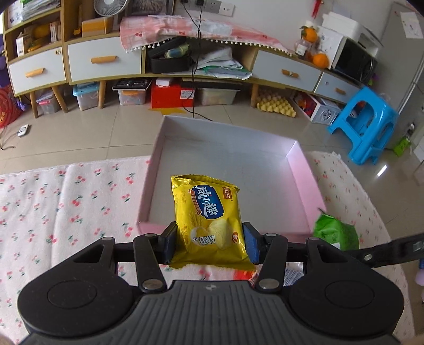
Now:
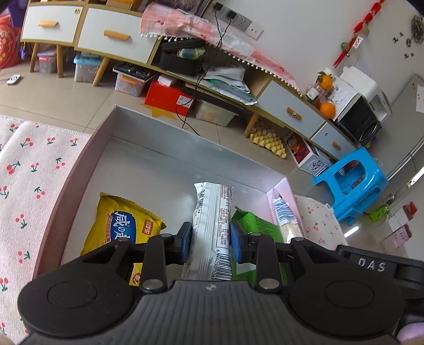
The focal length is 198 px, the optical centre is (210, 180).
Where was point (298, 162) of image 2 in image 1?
[309, 116]
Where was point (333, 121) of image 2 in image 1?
[329, 69]
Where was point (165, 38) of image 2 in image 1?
[148, 46]
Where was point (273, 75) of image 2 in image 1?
[258, 45]
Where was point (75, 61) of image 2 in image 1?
[74, 94]
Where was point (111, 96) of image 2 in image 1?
[119, 111]
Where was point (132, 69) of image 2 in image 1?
[130, 82]
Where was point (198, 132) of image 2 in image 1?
[209, 118]
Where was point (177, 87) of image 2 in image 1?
[176, 84]
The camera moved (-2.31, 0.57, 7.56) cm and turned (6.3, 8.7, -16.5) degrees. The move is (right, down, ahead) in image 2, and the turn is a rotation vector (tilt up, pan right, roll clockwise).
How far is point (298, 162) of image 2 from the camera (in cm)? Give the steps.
In image 1: (309, 116)
Lens distortion: too large to triangulate
Depth by eye ≈ 127.6 cm
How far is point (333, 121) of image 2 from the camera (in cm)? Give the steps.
In image 1: (329, 69)
Lens distortion: too large to triangulate
Depth by eye ≈ 101.3 cm
